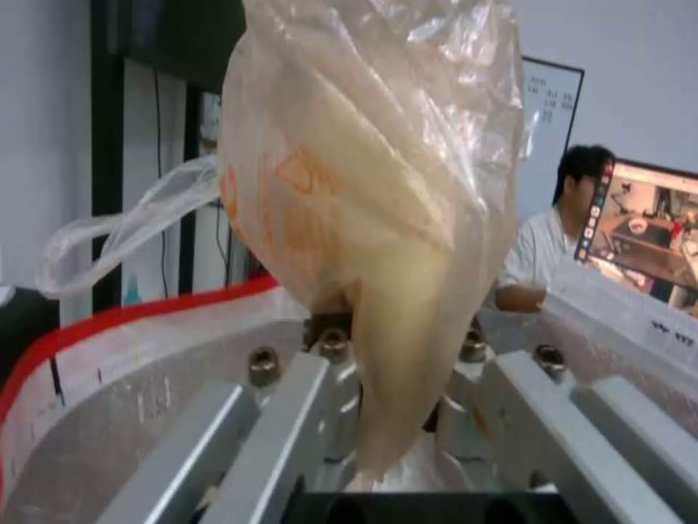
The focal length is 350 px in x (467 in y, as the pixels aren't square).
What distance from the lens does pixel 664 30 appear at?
256.7 cm

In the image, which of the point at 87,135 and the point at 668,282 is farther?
the point at 668,282

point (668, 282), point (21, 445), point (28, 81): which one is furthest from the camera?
point (668, 282)

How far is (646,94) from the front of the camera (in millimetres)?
2650

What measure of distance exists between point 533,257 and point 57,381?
178.2 centimetres

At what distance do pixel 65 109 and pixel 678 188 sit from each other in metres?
1.526

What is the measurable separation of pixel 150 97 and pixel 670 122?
3.491 m

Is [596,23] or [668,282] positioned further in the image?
[596,23]

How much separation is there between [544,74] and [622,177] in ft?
5.894

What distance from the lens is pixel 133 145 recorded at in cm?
96.8

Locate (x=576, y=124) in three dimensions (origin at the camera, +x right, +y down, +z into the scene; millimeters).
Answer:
(1705, -774, 2665)

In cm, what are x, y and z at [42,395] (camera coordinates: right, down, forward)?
(-14.5, 4.7, 16.5)

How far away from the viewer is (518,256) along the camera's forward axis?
5.414 ft

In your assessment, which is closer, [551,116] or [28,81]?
[28,81]

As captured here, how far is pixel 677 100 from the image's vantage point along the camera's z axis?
8.769 feet

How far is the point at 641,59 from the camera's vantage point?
260.1 cm

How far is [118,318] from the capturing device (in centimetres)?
19.3

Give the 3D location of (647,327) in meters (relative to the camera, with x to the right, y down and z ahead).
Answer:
(0.152, 0.026, 0.180)

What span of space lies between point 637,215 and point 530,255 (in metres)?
0.623

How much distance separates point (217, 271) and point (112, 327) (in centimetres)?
166.6

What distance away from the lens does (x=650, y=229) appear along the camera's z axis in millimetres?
1012

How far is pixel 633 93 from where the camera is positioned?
2.646 meters

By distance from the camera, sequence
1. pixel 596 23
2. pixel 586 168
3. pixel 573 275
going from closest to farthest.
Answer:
1. pixel 573 275
2. pixel 586 168
3. pixel 596 23
